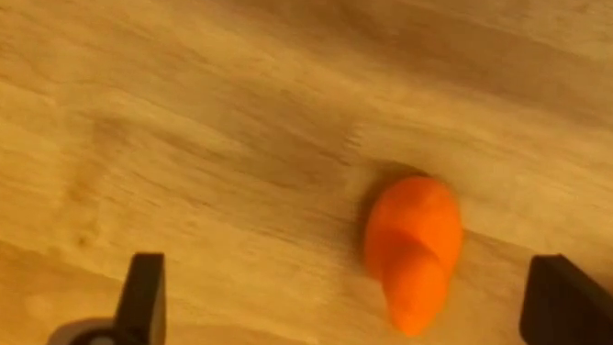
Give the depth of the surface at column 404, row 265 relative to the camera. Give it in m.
0.262

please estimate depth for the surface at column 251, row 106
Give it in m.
0.274

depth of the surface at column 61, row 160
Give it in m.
0.288

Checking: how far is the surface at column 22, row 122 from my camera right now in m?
0.283

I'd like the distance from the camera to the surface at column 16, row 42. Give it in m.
0.272

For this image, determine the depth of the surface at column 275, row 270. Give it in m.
0.298

